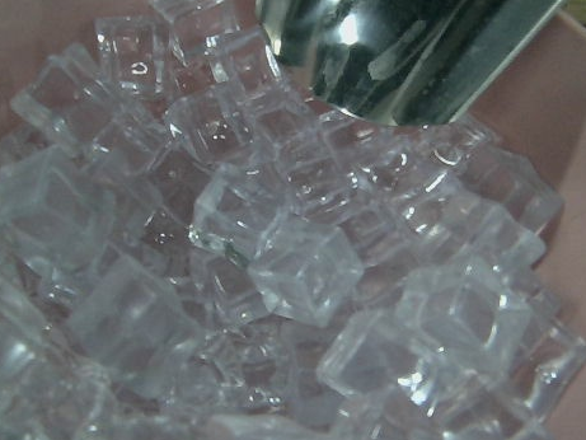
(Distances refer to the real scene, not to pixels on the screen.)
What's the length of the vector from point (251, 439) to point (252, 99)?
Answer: They're about 0.134 m apart.
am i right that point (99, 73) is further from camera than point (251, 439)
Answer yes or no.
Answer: yes
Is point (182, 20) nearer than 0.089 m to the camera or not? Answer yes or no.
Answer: no
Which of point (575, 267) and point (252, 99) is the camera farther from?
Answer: It would be point (252, 99).
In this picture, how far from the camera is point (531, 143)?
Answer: Approximately 0.209 m.
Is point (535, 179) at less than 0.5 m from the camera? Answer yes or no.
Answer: yes
